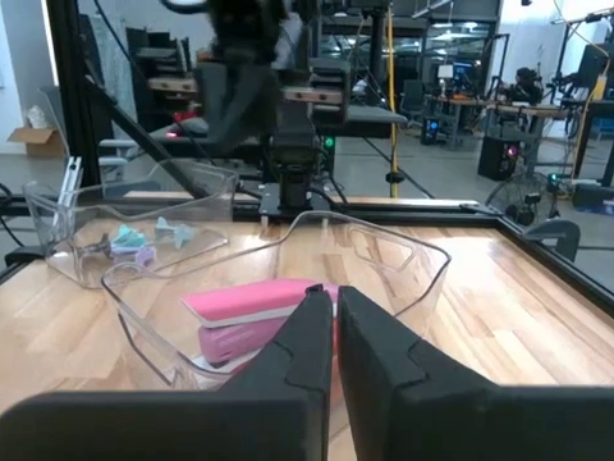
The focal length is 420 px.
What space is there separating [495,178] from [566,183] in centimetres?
95.7

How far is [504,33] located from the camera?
498.0 centimetres

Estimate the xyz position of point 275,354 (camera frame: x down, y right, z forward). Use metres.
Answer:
(0.020, -0.005, 0.068)

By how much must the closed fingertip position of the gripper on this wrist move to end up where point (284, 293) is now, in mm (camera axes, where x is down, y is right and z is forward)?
(33, -26, 232)

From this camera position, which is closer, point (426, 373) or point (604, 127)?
point (426, 373)

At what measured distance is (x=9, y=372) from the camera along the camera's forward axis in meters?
0.35

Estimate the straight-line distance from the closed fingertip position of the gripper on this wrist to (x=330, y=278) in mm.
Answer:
440

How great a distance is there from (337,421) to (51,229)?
45.3 centimetres

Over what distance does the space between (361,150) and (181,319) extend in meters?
4.37

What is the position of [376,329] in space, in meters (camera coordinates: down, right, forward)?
(0.019, 0.013, 0.078)

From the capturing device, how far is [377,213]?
769mm

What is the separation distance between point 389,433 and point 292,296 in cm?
28.2

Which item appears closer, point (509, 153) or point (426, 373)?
point (426, 373)

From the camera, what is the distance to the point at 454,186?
14.302ft

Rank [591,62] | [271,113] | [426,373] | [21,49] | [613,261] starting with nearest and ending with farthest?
[426,373]
[271,113]
[613,261]
[591,62]
[21,49]

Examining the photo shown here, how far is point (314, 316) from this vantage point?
84 mm

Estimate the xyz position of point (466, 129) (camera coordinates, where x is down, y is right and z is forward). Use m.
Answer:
(-1.376, 2.181, 5.732)

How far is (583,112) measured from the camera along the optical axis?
3.81 meters

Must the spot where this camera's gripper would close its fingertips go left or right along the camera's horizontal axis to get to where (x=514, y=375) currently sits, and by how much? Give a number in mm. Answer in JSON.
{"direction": "right", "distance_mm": 180}

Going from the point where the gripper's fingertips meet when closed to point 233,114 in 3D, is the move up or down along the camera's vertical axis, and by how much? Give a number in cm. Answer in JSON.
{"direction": "up", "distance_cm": 10.9}

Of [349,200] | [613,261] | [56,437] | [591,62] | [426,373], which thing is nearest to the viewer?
[56,437]

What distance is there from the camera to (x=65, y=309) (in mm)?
444

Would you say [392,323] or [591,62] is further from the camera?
[591,62]

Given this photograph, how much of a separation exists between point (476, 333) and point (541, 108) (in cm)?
473.0

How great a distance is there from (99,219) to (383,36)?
1357 mm

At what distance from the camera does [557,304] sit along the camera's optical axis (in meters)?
0.51

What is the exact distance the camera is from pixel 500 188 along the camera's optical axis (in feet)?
8.72
